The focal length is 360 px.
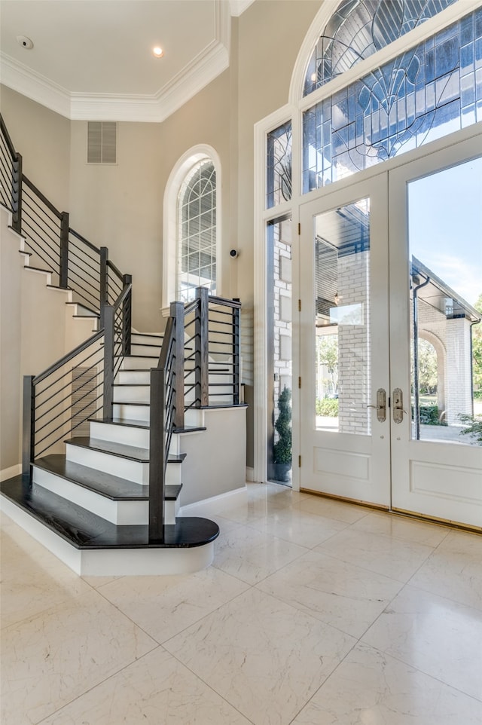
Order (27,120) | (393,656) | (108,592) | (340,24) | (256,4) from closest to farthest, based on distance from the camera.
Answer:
(393,656) → (108,592) → (340,24) → (256,4) → (27,120)

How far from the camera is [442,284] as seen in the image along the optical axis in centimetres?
279

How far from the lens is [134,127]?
5867 mm

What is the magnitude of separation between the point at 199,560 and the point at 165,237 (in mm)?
4902

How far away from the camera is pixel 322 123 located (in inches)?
140

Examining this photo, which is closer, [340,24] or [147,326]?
[340,24]

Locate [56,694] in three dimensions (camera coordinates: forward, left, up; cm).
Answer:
(129, 66, -119)

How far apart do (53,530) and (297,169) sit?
3802mm

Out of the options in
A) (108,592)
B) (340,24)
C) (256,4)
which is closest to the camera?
(108,592)

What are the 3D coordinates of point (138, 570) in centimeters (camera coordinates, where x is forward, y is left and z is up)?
(207, 59, -120)

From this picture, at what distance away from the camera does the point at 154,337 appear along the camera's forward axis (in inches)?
191

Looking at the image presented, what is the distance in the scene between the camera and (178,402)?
2951mm

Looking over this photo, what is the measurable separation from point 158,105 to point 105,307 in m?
4.18

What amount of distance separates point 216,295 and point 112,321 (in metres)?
1.69

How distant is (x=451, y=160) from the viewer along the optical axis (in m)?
2.72

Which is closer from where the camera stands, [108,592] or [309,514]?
[108,592]

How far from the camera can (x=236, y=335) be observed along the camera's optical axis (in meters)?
3.68

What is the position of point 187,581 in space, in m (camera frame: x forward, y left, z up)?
(2.01, 0.30, -1.22)

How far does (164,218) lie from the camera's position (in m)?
5.77

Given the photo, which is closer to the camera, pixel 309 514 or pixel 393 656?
pixel 393 656

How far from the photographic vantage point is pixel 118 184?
5840mm

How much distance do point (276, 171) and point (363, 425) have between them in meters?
2.91

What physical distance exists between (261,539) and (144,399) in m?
1.91
